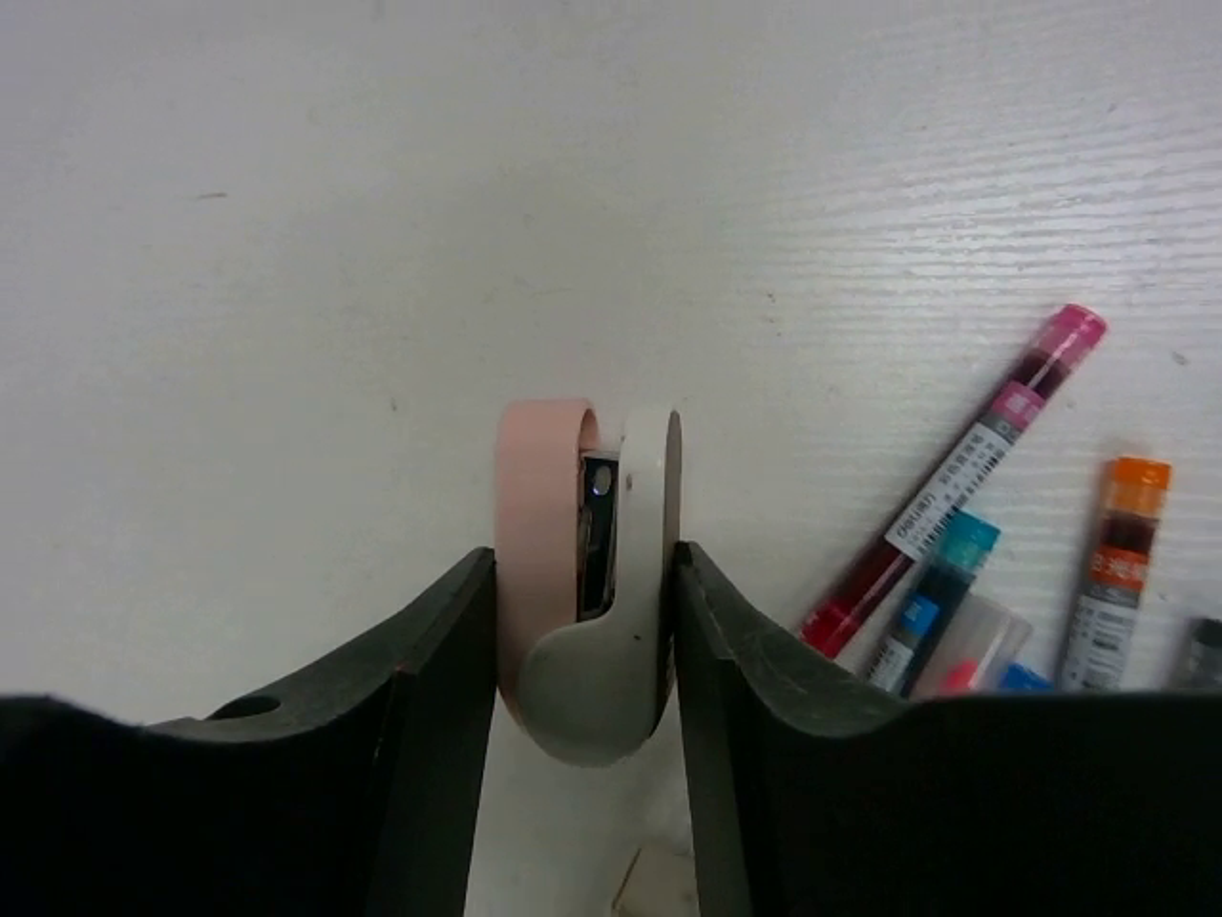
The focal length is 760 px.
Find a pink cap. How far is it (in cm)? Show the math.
Position in the image: (1075, 329)
Opposite edges: (1057, 357), (1088, 309)
Size in pixels = sqrt((1088 - 1057)^2 + (357 - 309)^2) = 57 px
True size: about 1.1 cm
Distance from the camera = focal length * true size / size in pixels = 760 * 1.1 / 57 = 14.7 cm
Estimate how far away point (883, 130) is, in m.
0.156
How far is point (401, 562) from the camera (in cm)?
18.6
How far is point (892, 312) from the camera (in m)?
0.157
